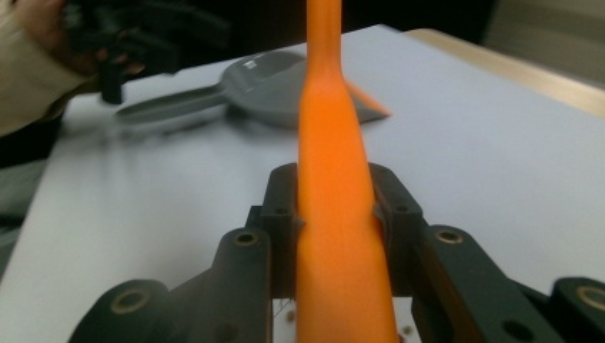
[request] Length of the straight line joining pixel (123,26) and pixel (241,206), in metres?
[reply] About 0.168 metres.
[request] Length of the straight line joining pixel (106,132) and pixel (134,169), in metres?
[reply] About 0.091 metres.
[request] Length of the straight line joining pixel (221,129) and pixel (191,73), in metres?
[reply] About 0.174 metres.
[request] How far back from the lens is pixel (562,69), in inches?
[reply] About 46.2 inches.
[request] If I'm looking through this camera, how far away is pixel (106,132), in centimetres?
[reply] About 33.9 centimetres.
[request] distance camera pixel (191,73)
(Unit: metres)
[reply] About 0.449 metres.
